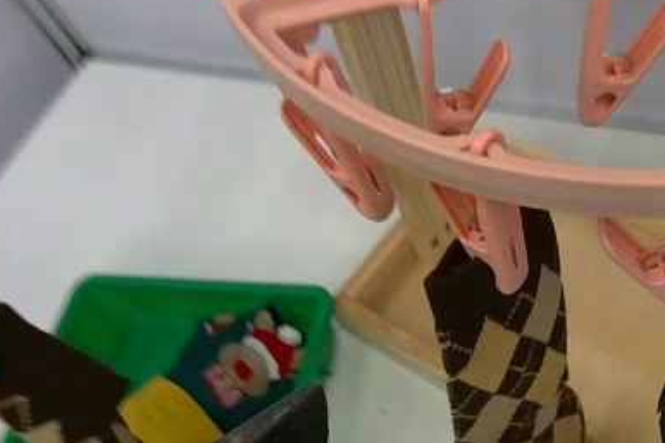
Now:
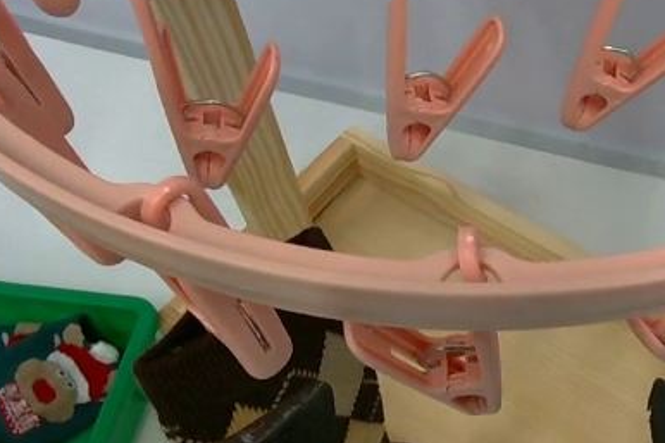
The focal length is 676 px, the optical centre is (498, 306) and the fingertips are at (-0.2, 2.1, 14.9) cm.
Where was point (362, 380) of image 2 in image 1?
[558, 311]
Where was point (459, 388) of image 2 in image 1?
out of view
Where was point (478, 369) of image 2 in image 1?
out of view
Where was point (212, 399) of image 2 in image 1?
[471, 312]
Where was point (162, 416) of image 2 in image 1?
[438, 322]
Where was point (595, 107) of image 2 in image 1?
out of view
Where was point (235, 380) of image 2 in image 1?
[489, 298]
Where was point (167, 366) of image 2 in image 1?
[446, 282]
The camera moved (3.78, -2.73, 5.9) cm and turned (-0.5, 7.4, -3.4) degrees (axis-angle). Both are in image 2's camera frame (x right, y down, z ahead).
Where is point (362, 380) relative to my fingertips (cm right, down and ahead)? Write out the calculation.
In image 1: (558, 311)
Lens distortion: small
With the camera's turn undone = (558, 311) rotated by (0.5, -7.4, 3.4) degrees = (470, 306)
Shift in x = 470 − 362 = 108 px
Pixels from centre = 470 − 498 = -28 px
Depth = (focal length × move right − pixels from centre × move ahead) / shift = (676 × 3.78 − (-28) × 5.9) / 108 = (2555.28 − (-165.2)) / 108 = 2720.48 / 108 = 25.2 cm
Right of the camera = (x − centre x) × depth / focal length = (362 − 498) × 25.2 / 676 = -5.1 cm
Down from the camera = (y − centre y) × depth / focal length = (380 − 306) × 25.2 / 676 = 2.8 cm
From the fingertips = (right, down, depth) − fingertips = (-5.1, 2.8, 25.2) − (-0.2, 2.1, 14.9) = (-4.9, 0.7, 10.3) cm
Between the fingers? no
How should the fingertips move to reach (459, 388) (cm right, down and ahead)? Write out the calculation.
In image 1: out of view, so can't triangulate
Depth ≈ 16.3 cm
Right of the camera = (x − centre x) × depth / focal length = (459 − 498) × 16.3 / 676 = -0.9 cm
Down from the camera = (y − centre y) × depth / focal length = (388 − 306) × 16.3 / 676 = 2.0 cm
From the fingertips = (right, down, depth) − fingertips = (-0.9, 2.0, 16.3) − (-0.2, 2.1, 14.9) = (-0.7, -0.1, 1.4) cm
Between the fingers? maybe
